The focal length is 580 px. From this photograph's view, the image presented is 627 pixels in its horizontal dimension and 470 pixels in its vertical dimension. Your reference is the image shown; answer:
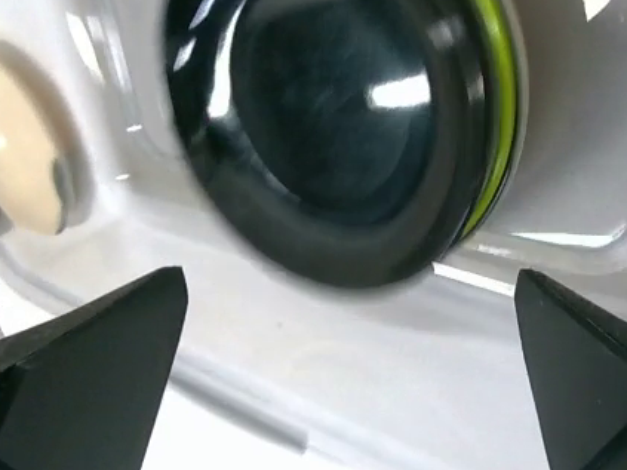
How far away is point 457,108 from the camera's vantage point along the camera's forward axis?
17.4 centimetres

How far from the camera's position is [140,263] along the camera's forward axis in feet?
1.484

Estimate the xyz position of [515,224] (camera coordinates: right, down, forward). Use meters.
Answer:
(0.085, -0.004, 0.239)

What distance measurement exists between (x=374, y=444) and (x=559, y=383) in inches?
10.79

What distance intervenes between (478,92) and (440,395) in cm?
19.2

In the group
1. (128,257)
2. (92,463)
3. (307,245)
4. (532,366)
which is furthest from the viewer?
(128,257)

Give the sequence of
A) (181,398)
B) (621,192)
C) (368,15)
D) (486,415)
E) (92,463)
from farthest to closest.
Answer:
(181,398) → (486,415) → (621,192) → (368,15) → (92,463)

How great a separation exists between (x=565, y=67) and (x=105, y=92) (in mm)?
292

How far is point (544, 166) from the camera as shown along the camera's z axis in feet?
0.723

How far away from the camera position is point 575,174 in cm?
21.4

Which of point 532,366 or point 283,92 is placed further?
point 283,92

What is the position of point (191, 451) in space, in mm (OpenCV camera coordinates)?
(-108, 194, 542)

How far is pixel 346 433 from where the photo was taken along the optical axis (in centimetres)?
38.1

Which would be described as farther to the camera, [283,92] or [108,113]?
[108,113]

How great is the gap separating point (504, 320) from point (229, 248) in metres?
0.181

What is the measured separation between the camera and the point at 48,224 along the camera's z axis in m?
0.506

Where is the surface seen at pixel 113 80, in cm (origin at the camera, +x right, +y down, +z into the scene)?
(-12.5, -9.7, 37.3)

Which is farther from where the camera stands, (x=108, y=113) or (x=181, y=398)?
(x=181, y=398)

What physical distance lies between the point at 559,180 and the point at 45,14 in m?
0.341

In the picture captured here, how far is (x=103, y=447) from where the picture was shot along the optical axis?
11.2cm

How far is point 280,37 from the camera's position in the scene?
207mm

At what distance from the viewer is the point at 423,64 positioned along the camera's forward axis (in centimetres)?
17.7

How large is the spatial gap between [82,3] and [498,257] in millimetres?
288
